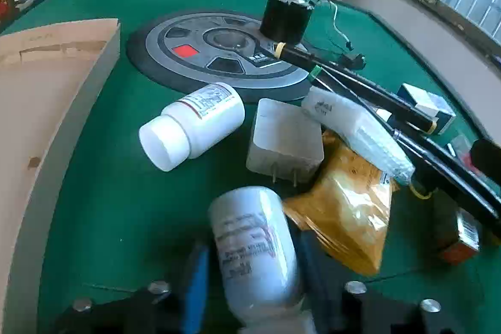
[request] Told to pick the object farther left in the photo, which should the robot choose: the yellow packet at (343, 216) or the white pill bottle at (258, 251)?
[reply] The white pill bottle.
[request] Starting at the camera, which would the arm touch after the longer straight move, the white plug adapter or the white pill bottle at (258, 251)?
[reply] The white plug adapter.
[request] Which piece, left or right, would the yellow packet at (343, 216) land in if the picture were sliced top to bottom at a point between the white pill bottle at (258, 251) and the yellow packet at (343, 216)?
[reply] Right.
